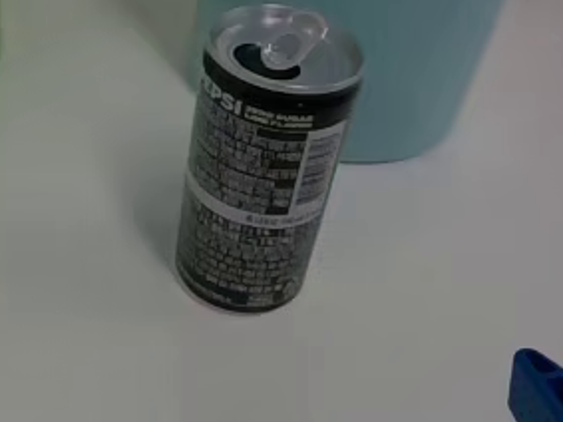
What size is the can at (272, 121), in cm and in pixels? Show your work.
Actual size ≈ 11.2 cm
Endpoints: (241, 311), (292, 6)
Apparent size = √((292 − 241)² + (311 − 6)²) = 309 px
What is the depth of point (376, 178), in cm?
37.6
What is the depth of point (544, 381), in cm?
13.2
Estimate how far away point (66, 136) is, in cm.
37.2
